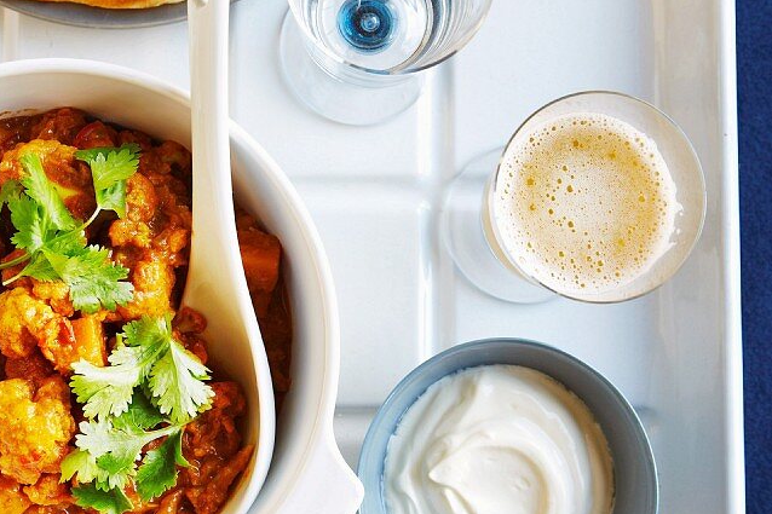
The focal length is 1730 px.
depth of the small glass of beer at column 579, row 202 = 71.2 centimetres
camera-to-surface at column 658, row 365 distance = 73.1 centimetres
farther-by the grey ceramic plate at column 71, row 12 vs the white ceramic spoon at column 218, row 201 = 9.4 centimetres
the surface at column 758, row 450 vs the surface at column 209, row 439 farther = The surface at column 758, row 450
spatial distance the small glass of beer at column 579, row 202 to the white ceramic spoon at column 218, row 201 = 17.7 centimetres
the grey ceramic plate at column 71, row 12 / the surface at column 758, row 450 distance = 37.0 centimetres
